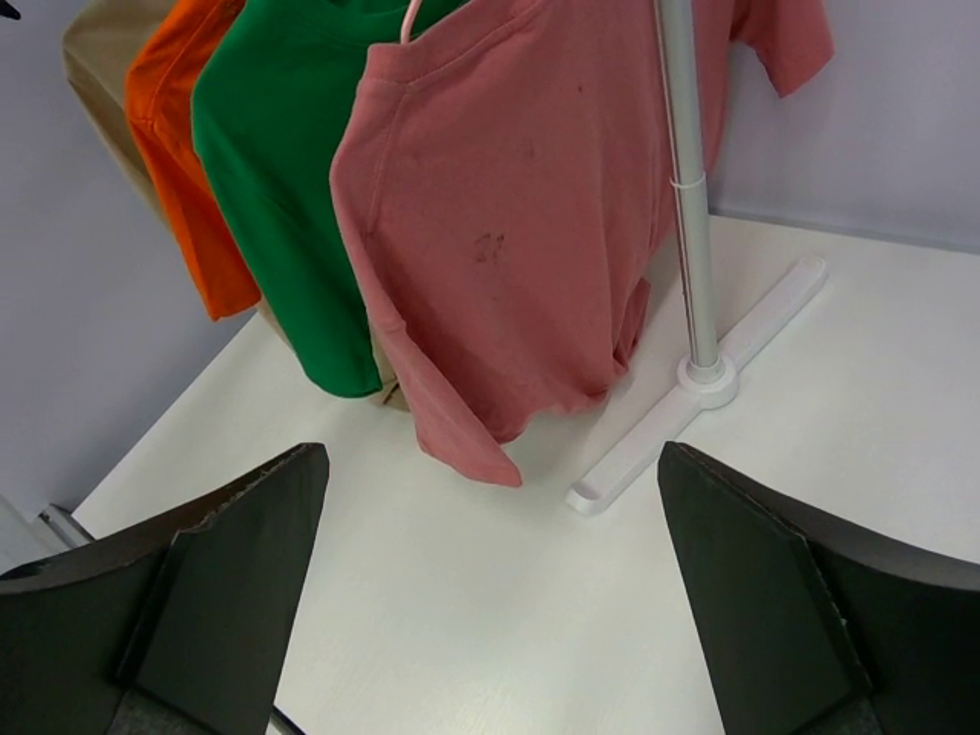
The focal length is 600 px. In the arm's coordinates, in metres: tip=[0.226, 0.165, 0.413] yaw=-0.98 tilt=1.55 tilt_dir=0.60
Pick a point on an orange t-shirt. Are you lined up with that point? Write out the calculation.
Orange t-shirt: pixel (164, 72)
Where the gripper would land if lowered straight down: (650, 717)
Offset right in the image ≈ -0.241 m
Offset up in the image ≈ 0.350 m
Image right, in the arm's axes = (cos(yaw), sin(yaw)) = (cos(-0.98), sin(-0.98)) = (0.557, -0.830)
Image up, in the arm's axes = (-sin(yaw), cos(yaw)) = (0.830, 0.557)
Move = offset right × image right + offset up × image up = -0.241 × (0.557, -0.830) + 0.350 × (0.830, 0.557) = (0.156, 0.395) m
New position = tip + move = (0.226, 0.165) + (0.156, 0.395) = (0.382, 0.560) m
Distance to move = √(0.156² + 0.395²) = 0.425 m
Lined up (within 0.02 m)? 0.425 ≥ 0.02, so no
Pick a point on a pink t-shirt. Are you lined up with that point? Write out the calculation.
Pink t-shirt: pixel (501, 172)
Where the gripper would land if lowered straight down: (650, 717)
Offset right in the image ≈ -0.020 m
Offset up in the image ≈ 0.253 m
Image right, in the arm's axes = (cos(yaw), sin(yaw)) = (cos(-0.98), sin(-0.98)) = (0.557, -0.830)
Image up, in the arm's axes = (-sin(yaw), cos(yaw)) = (0.830, 0.557)
Move = offset right × image right + offset up × image up = -0.020 × (0.557, -0.830) + 0.253 × (0.830, 0.557) = (0.199, 0.158) m
New position = tip + move = (0.226, 0.165) + (0.199, 0.158) = (0.425, 0.323) m
Distance to move = √(0.199² + 0.158²) = 0.254 m
Lined up (within 0.02 m)? 0.254 ≥ 0.02, so no
